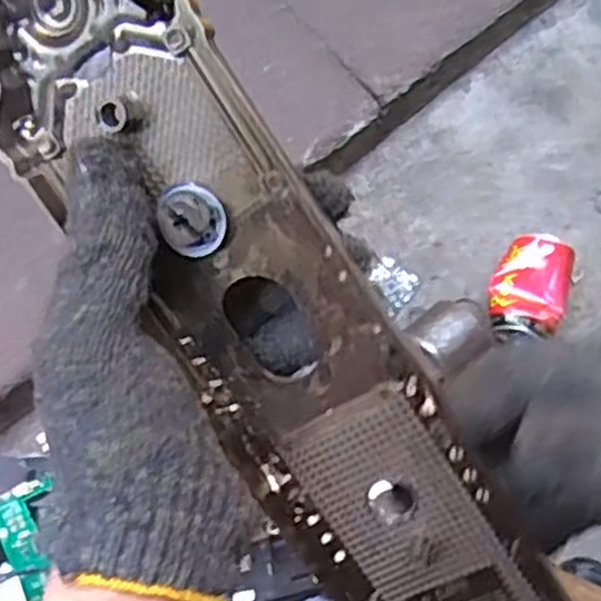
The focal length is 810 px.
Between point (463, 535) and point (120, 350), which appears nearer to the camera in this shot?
point (120, 350)

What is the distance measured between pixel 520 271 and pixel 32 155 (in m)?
0.645

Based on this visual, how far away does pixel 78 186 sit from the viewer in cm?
24.6

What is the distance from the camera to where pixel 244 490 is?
26.7 centimetres

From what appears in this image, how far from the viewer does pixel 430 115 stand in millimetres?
919

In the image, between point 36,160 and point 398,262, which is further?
point 398,262

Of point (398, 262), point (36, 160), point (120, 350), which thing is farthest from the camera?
point (398, 262)

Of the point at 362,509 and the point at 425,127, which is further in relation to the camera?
the point at 425,127

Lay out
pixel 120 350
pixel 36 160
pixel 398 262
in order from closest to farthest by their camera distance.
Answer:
pixel 120 350 → pixel 36 160 → pixel 398 262

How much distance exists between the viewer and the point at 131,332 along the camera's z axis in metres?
0.242

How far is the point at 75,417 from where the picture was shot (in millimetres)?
233

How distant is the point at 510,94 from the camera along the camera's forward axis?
0.932m

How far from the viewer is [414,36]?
0.889 metres

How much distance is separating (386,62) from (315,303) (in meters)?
0.678

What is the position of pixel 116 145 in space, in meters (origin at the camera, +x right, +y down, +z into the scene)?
(-0.056, -0.046, 0.248)

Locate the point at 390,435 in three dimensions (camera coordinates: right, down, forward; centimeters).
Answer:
(3.0, 4.6, 27.1)

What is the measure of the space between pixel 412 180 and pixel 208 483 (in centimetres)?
69.4

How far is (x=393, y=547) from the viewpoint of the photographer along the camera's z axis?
283 millimetres

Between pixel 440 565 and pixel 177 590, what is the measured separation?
9.7cm

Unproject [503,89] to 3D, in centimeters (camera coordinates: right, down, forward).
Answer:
(22.6, -23.3, 93.4)

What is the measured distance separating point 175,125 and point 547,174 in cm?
72.9

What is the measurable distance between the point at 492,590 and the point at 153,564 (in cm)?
12.3

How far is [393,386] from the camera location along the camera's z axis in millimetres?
264
